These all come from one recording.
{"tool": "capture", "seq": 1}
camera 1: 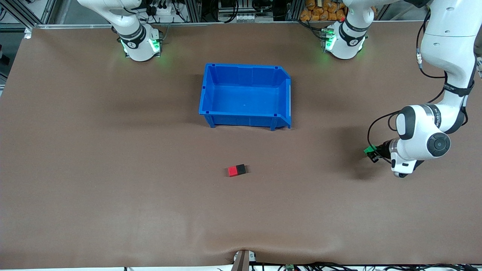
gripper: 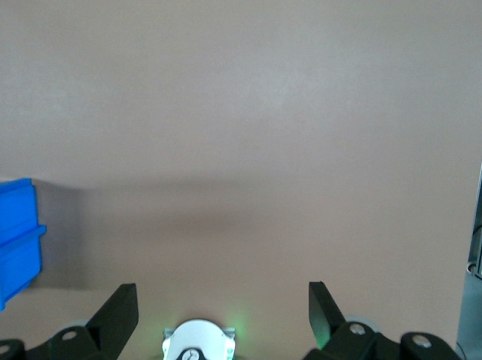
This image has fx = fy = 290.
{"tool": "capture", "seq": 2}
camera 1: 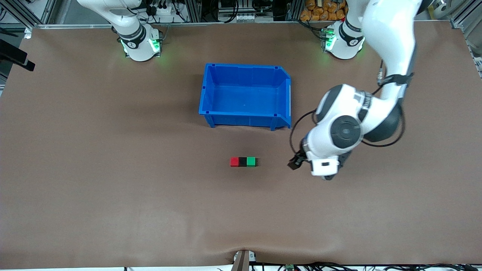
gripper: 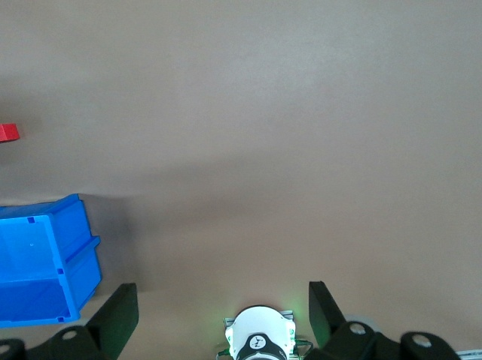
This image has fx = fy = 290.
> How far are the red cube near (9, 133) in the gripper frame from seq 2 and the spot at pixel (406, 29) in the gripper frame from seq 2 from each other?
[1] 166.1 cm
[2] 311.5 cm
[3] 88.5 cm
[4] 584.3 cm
[3]
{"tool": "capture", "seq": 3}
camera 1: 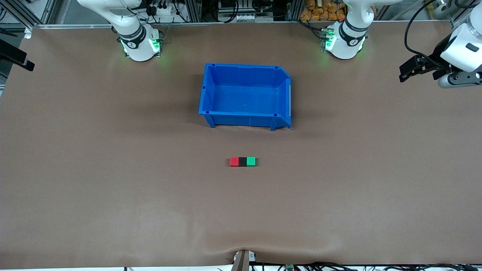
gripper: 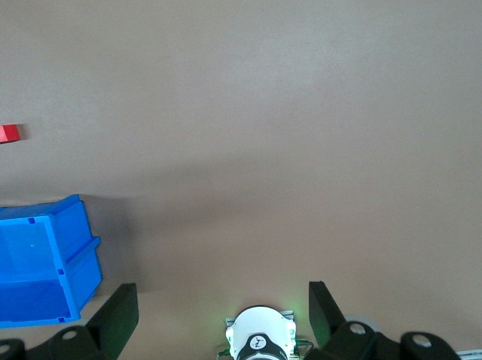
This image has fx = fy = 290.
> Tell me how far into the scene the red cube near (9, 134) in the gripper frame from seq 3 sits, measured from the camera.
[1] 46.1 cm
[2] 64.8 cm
[2]
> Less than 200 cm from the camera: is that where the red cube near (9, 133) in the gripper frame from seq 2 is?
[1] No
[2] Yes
[2]
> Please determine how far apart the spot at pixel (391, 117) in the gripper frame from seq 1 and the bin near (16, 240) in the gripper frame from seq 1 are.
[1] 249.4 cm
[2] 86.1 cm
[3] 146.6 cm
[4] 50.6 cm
[2]
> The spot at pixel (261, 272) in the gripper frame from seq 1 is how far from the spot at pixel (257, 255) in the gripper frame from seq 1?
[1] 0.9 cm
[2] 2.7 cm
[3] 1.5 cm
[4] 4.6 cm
[4]
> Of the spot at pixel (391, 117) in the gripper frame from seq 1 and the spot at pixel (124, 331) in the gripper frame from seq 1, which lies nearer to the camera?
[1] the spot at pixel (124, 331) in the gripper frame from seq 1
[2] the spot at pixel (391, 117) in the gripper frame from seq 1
[1]
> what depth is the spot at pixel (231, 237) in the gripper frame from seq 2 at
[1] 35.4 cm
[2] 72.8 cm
[2]
